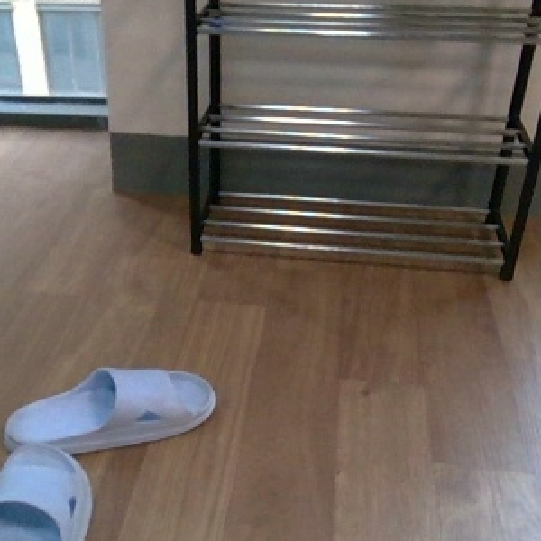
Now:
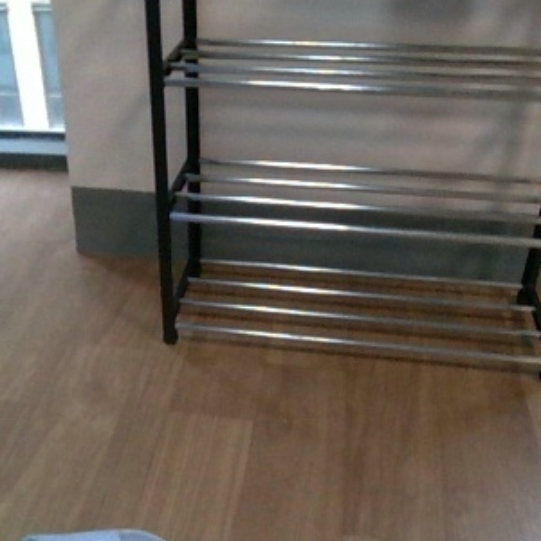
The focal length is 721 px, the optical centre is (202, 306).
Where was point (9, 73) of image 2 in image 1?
[14, 70]
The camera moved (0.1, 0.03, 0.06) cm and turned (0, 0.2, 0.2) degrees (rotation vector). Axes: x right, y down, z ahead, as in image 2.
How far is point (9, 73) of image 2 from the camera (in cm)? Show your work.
Match in image 1: (14, 70)
Lens distortion: small
Corrected for the turn = (14, 70) rotated by (0, -0.2, -0.2) degrees = (10, 70)
Disparity in y = 70 - 73 = -3 px, too small to triangulate
Depth by eye ≈ 156.6 cm
